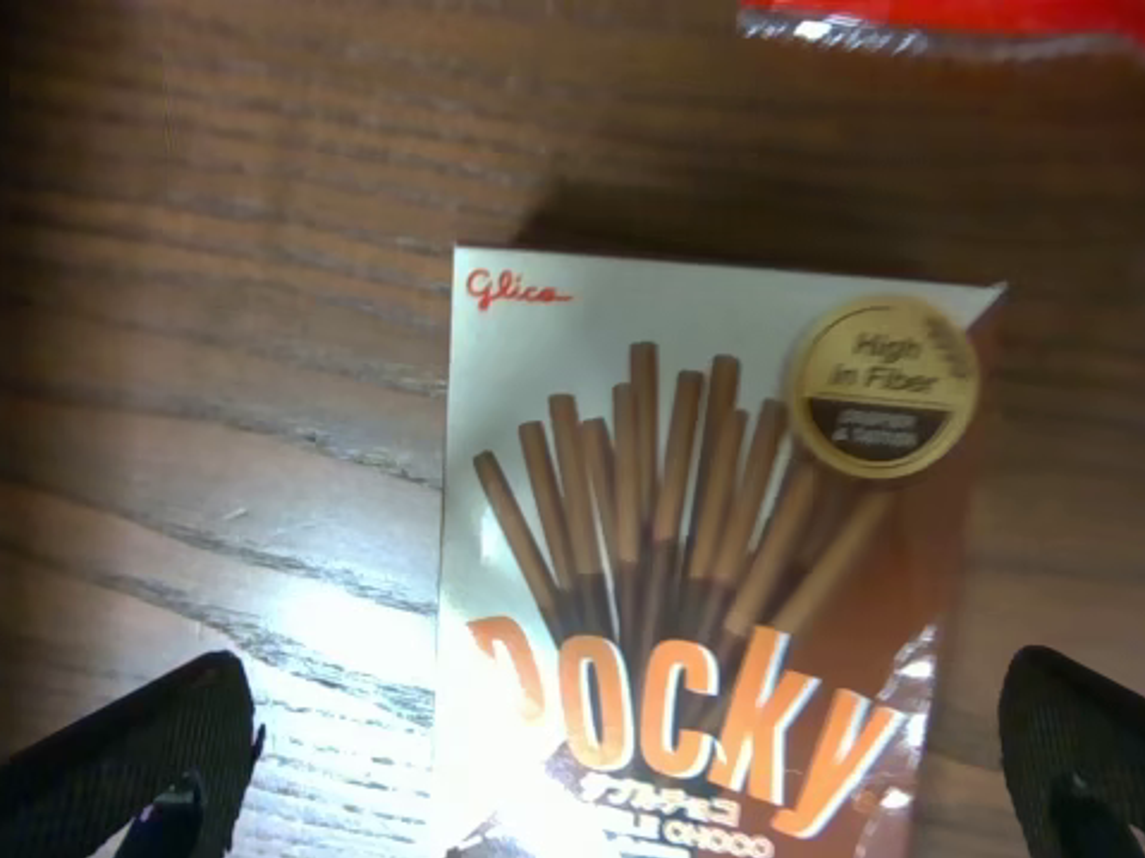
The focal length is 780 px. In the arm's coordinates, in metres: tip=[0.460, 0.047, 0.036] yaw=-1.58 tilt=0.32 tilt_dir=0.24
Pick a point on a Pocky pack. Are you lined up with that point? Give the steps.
Pocky pack: pixel (692, 624)
Going straight down, the gripper lands at: (626, 639)
Offset right in the image ≈ 0.010 m
Offset up in the image ≈ 0.003 m
Image right, in the arm's axes = (cos(yaw), sin(yaw)) = (cos(-1.58), sin(-1.58)) = (-0.009, -1.000)
Image up, in the arm's axes = (-sin(yaw), cos(yaw)) = (1.000, -0.009)
Move = offset right × image right + offset up × image up = 0.010 × (-0.009, -1.000) + 0.003 × (1.000, -0.009) = (0.003, -0.010) m
Goal = tip + move = (0.460, 0.047) + (0.003, -0.010) = (0.463, 0.037) m
Distance to move = √(0.003² + (-0.010)²) = 0.010 m
Lined up (within 0.02 m)? 0.010 < 0.02, so yes
